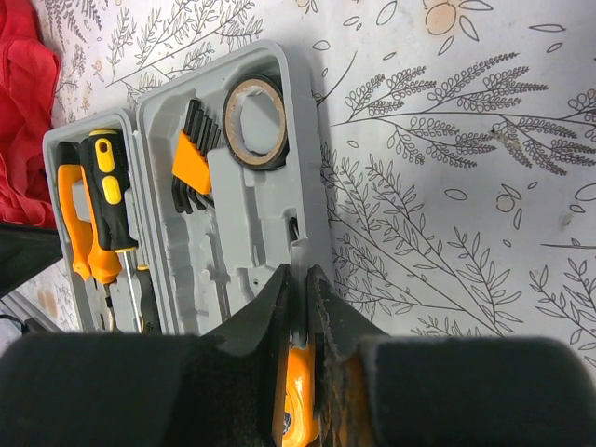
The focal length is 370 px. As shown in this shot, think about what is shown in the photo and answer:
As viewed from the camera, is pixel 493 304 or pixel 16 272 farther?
pixel 16 272

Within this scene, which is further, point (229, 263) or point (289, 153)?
point (229, 263)

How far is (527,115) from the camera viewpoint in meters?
0.114

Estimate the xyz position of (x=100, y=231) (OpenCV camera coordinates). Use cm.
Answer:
(-14.0, 0.3, 25.3)

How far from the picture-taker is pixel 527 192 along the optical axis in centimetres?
11.8

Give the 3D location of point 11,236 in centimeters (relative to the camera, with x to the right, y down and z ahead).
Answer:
(-22.3, 0.6, 27.8)

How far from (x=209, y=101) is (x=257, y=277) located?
0.312 ft

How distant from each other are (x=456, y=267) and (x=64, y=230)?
28.7 centimetres

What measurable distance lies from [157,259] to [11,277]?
150mm

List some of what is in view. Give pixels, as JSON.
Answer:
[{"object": "tape measure", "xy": [298, 400]}]

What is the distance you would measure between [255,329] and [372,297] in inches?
3.59

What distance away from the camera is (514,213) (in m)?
0.121

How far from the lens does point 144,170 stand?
0.216 m

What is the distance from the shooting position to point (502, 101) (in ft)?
0.386

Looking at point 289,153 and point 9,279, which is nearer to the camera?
point 289,153

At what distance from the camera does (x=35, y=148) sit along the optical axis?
13.53 inches

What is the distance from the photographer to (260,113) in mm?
164

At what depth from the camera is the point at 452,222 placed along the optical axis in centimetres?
13.5
